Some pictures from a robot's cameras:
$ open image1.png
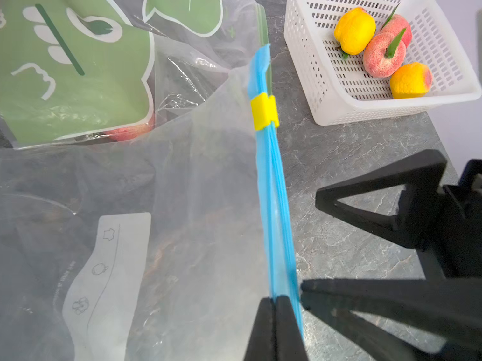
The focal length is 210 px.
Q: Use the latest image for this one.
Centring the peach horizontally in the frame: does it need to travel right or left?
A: left
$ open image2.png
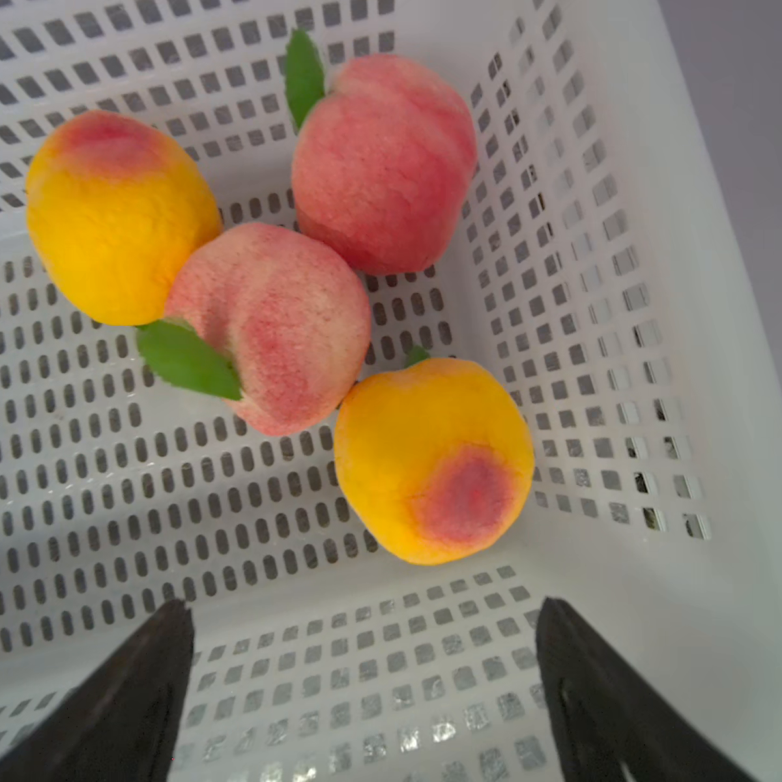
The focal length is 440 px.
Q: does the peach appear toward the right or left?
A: left
